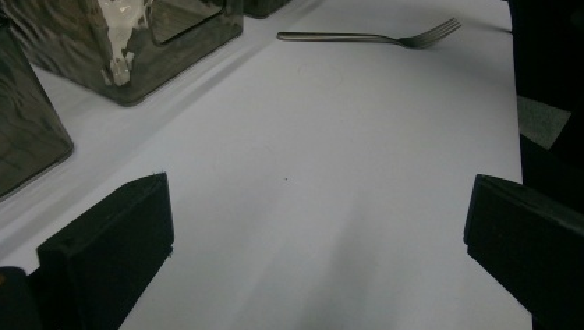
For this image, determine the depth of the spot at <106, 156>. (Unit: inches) 7.2 in.
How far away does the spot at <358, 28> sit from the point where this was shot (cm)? 33.9 cm.
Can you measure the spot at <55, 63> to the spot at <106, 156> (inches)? 3.7 in.
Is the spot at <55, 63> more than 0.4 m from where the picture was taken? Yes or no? No.
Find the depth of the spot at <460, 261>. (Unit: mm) 164 mm.
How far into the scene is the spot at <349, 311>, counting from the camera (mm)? 140 mm.
